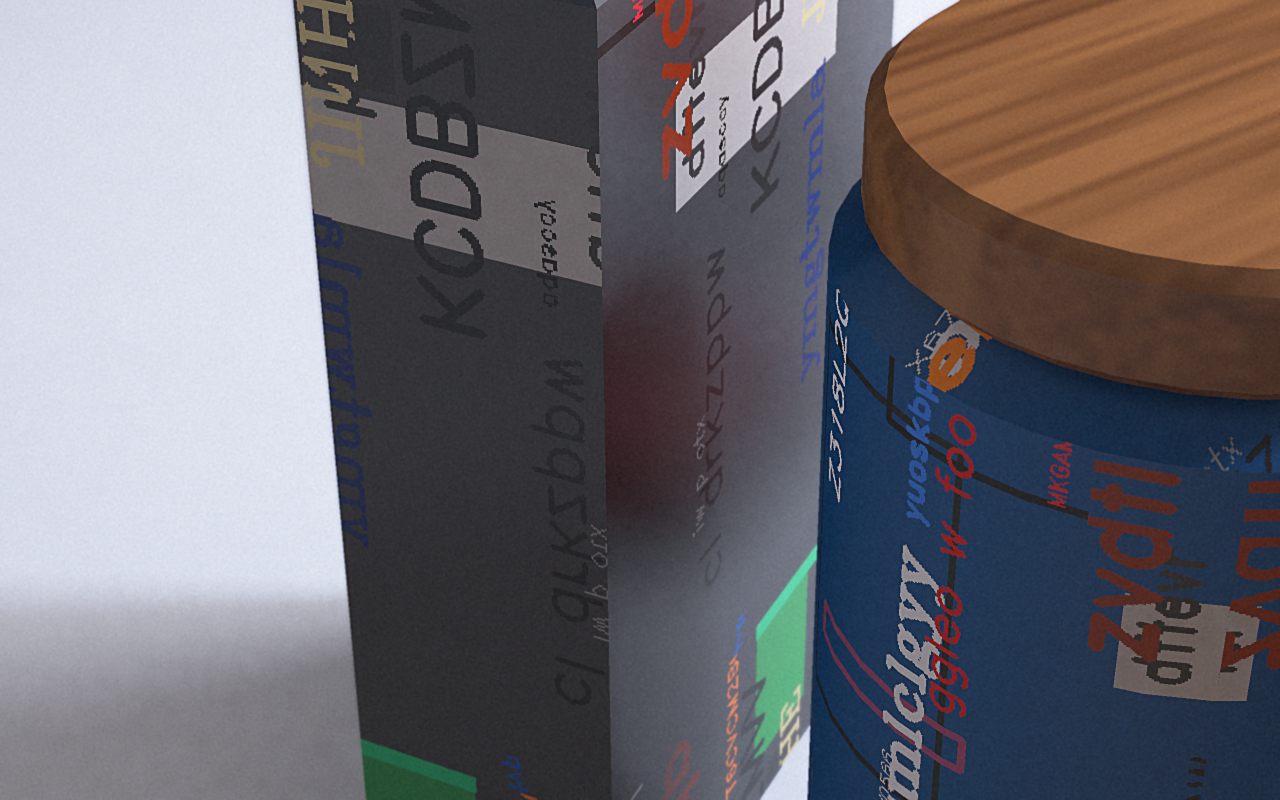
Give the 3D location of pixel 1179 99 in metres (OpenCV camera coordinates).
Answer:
(0.058, -0.032, 0.267)

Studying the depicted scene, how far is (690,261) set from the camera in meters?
0.312

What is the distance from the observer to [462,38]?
0.280m

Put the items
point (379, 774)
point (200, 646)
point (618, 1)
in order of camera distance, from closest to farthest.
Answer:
point (618, 1), point (379, 774), point (200, 646)

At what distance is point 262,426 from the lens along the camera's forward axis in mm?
486

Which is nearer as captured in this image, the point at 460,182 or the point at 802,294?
the point at 460,182

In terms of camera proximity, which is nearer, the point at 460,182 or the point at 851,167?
the point at 460,182

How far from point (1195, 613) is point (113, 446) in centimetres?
27.9

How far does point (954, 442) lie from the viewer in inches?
10.11

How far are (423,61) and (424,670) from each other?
0.093 meters

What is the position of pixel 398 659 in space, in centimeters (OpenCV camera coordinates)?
(-3.3, 3.6, 33.8)

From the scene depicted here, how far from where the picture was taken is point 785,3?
32.0 centimetres

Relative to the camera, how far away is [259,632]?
17.01 inches

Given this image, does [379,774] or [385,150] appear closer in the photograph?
[385,150]

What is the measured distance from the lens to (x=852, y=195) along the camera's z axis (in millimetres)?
288

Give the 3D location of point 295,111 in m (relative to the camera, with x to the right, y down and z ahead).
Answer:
(-0.084, -0.071, 0.602)

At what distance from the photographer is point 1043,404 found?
0.817 feet

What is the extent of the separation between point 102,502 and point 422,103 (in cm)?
20.1

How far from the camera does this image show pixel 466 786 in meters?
0.345

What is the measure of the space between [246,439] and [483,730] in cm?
16.0

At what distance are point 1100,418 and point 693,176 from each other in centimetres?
7.7

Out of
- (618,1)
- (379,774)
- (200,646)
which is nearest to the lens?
(618,1)
